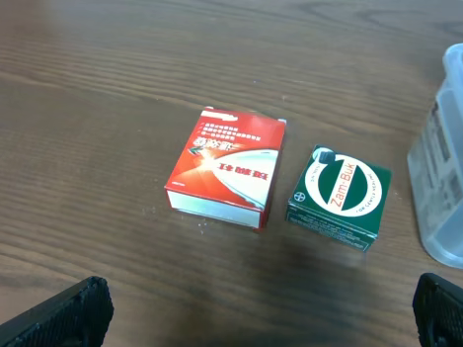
**Sliding the camera sideways to centre the dark green ointment box located at (339, 194), which way should it move, left or right?**
right

**If you cut the picture in two and binned the half with the dark green ointment box located at (339, 194), which half, left or right, did you bin?**
right

